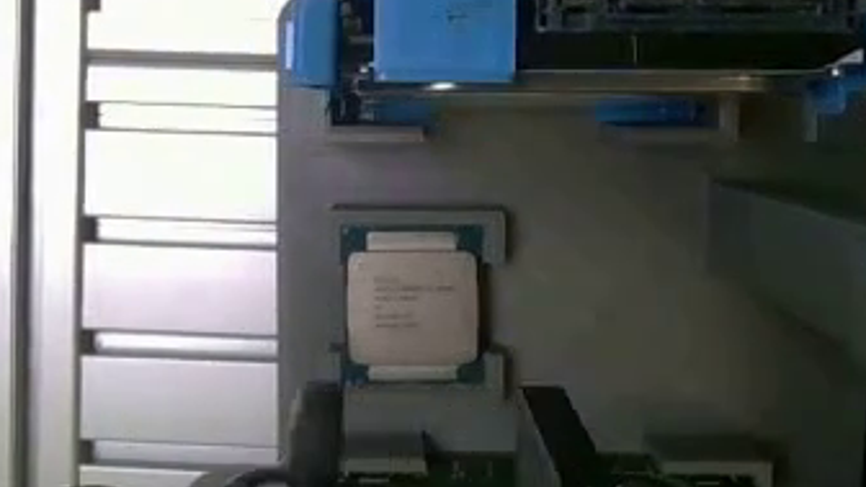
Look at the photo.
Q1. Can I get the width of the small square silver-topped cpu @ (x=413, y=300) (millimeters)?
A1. It's about 42mm across.

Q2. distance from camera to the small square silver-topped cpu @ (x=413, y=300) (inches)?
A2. 12.9in from the camera.

